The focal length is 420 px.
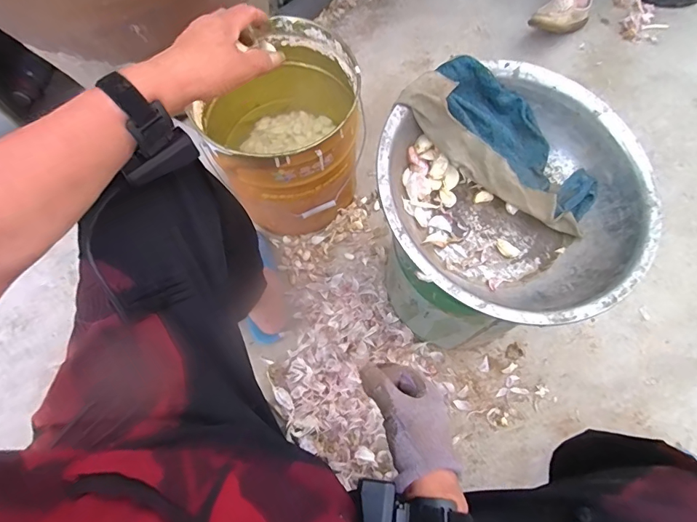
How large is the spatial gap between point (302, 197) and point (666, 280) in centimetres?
84.4

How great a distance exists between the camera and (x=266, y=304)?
90.9 cm

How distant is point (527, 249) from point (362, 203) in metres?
0.50

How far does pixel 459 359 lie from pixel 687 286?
557mm

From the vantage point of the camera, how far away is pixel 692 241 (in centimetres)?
98.7

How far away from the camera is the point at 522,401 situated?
0.86 metres

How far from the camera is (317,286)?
94.9 centimetres

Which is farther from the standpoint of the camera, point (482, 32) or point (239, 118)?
point (482, 32)

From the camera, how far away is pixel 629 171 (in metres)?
0.55

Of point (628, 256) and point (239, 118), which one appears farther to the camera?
point (239, 118)

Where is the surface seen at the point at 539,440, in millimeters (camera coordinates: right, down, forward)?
(380, 357, 836)

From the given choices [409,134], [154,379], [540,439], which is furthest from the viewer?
[540,439]

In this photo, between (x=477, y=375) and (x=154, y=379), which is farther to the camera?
(x=477, y=375)

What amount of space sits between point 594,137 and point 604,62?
2.711ft

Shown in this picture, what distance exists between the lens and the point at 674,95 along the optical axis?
1.15 metres

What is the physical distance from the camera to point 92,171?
0.35 m

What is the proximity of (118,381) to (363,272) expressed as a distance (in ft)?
2.00

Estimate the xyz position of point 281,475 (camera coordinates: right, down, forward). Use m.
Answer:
(-0.059, 0.188, 0.369)

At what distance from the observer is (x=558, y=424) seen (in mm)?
849

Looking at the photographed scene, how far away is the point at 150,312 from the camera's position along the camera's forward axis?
425 millimetres

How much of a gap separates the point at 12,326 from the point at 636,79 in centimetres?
170.9

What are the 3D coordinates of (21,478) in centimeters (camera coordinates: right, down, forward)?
(-17.7, 11.8, 22.8)

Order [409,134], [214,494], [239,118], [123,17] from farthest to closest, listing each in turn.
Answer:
[239,118], [123,17], [409,134], [214,494]
